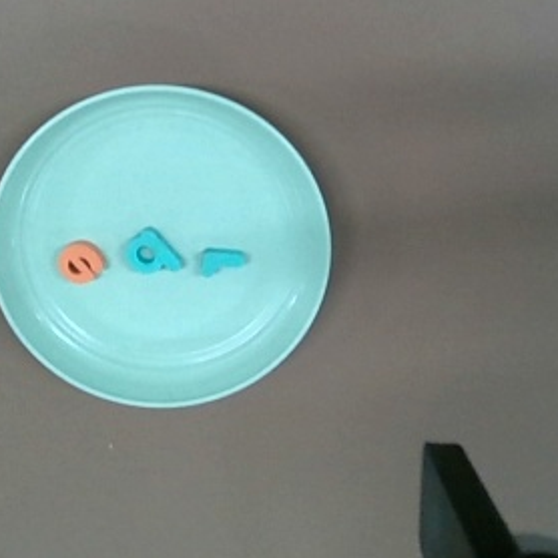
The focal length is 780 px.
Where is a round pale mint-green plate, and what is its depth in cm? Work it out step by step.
Location: (181, 163)
Edges: (159, 87), (159, 406)
Size in the image = 406 − 87 = 319 px
Actual size ≈ 19.7 cm
Depth = focal length × actual size ÷ size in the image = 780 × 19.7 ÷ 319 = 48.2 cm
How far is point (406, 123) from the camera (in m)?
0.46
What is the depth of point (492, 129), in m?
0.47
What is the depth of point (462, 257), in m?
0.49
